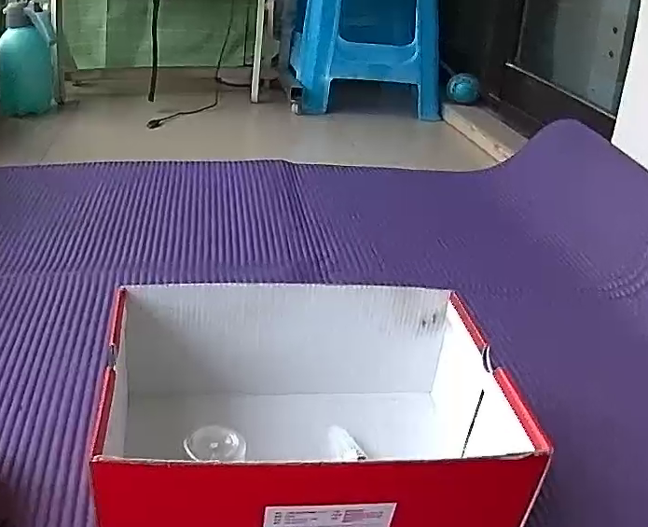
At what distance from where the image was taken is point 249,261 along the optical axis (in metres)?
0.845

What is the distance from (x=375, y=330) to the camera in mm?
591

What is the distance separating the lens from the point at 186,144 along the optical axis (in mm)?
1305

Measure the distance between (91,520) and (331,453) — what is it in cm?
19.6

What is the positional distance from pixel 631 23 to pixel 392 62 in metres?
0.595

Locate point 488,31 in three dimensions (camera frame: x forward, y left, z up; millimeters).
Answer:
(1619, -404, 578)

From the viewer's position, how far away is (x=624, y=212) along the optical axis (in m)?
0.934

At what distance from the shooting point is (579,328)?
78.4 centimetres

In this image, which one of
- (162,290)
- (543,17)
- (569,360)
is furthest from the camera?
(543,17)

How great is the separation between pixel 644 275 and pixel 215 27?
133.2cm

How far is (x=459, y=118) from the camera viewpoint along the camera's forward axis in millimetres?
1602

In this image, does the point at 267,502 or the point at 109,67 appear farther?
the point at 109,67

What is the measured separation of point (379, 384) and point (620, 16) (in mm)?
1342

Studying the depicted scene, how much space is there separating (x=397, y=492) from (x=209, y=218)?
63.3cm

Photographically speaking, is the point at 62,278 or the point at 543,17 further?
the point at 543,17

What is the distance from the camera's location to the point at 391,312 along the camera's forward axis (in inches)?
23.11

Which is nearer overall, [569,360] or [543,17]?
[569,360]

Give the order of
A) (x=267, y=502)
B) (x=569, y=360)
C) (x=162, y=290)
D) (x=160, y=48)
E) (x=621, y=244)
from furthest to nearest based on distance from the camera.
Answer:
1. (x=160, y=48)
2. (x=621, y=244)
3. (x=569, y=360)
4. (x=162, y=290)
5. (x=267, y=502)

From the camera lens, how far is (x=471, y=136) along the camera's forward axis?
60.37 inches

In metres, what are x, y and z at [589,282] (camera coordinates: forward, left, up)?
(0.905, -0.362, -0.014)

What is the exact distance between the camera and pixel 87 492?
1.548 feet

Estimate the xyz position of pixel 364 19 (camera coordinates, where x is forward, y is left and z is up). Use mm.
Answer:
(1614, -104, 593)

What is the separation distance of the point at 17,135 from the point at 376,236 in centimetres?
81.2
